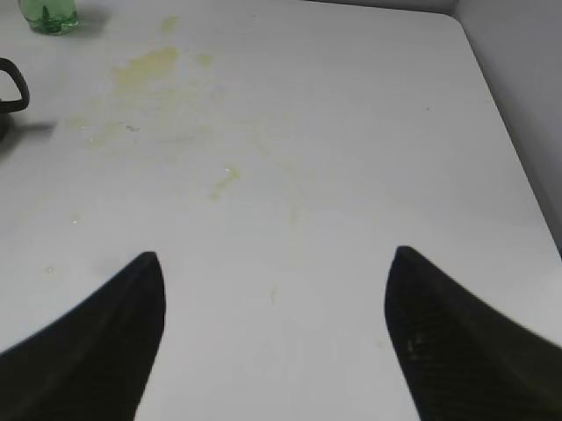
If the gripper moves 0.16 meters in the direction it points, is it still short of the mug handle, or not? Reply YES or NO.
YES.
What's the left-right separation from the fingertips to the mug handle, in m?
0.230 meters left.
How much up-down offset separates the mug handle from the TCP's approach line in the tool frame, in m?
0.019 meters up.
